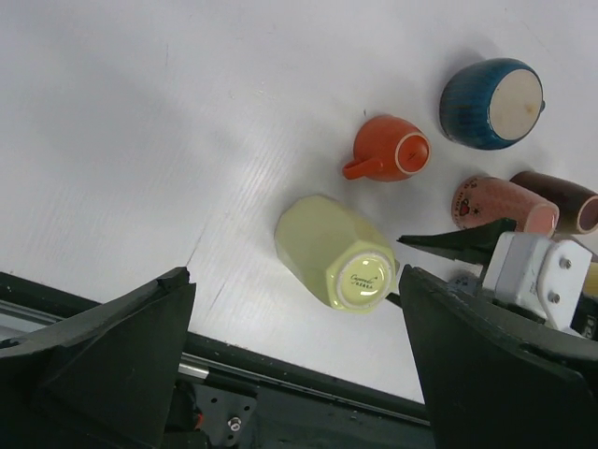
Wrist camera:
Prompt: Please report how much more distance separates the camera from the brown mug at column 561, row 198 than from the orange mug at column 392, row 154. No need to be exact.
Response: 0.07 m.

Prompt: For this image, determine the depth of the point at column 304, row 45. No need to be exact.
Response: 0.32 m.

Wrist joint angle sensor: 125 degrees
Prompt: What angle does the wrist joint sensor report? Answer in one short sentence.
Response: The wrist joint sensor reports 125 degrees.

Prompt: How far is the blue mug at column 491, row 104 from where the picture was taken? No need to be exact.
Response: 0.32 m.

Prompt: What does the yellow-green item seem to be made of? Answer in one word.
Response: Ceramic

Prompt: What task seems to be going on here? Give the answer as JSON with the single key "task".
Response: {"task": "picking up or rearranging mugs on a table"}

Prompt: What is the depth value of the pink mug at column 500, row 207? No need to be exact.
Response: 0.37 m.

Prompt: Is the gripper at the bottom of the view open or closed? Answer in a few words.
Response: It is open.

